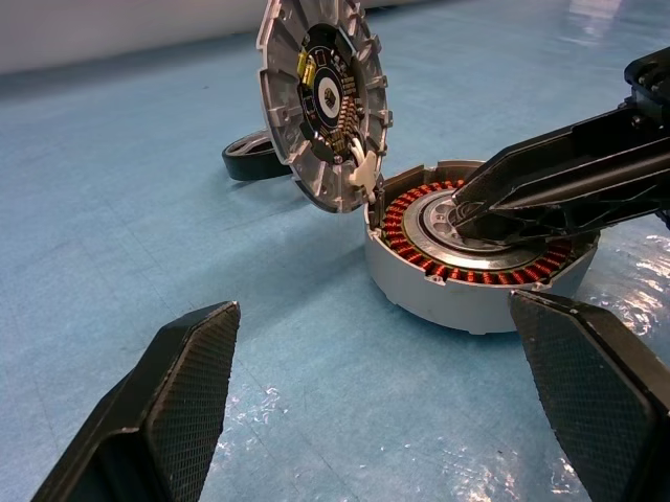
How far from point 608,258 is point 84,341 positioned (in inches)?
9.67

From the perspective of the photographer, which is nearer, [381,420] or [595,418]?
[595,418]

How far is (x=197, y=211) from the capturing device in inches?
9.29

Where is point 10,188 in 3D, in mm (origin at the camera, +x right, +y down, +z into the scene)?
(-206, -42, 256)

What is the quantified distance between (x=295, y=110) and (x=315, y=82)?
0.083 feet

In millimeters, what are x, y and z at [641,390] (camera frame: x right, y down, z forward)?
(47, 21, 62)

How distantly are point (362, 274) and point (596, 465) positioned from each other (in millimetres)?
130

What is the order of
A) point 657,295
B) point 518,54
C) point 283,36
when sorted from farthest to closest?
point 518,54
point 657,295
point 283,36

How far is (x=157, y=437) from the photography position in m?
0.06

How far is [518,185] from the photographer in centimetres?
14.8

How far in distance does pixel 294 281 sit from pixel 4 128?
303 millimetres

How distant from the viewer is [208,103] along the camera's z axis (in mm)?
361

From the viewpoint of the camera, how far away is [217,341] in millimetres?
90

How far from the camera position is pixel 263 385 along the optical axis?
0.15 metres

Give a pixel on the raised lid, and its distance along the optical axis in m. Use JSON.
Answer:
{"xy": [327, 99], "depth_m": 0.161}

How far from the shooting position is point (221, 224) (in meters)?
0.23

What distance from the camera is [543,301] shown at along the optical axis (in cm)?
9.3

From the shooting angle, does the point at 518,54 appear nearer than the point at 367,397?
No
